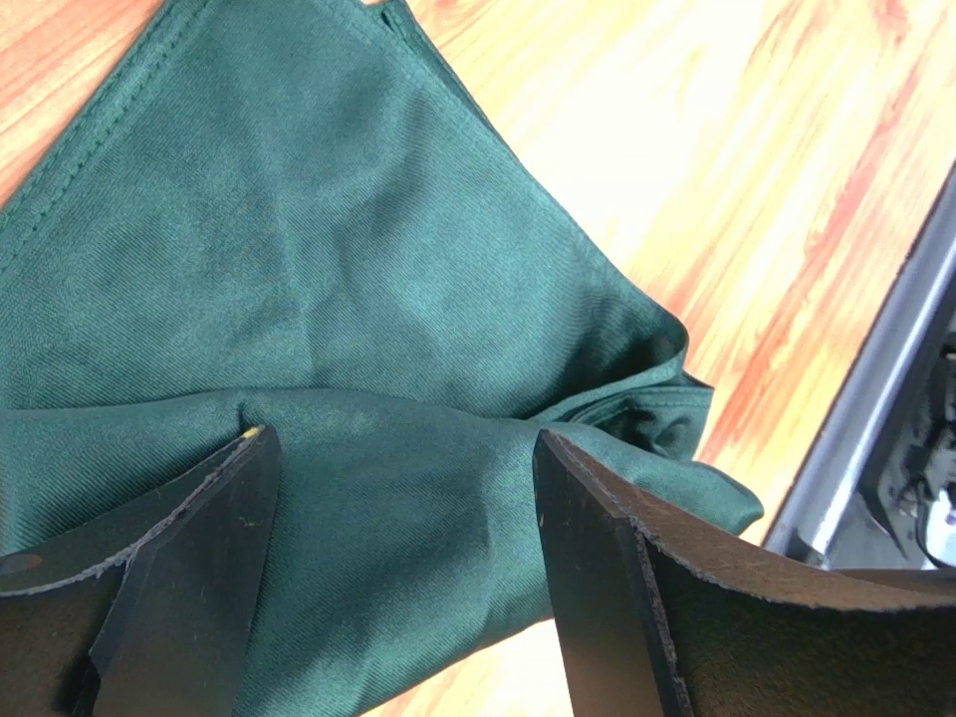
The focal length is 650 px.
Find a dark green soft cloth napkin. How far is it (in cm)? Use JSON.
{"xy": [280, 252], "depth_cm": 15.8}
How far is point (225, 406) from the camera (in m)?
0.151
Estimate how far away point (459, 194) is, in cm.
18.6
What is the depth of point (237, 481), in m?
0.115
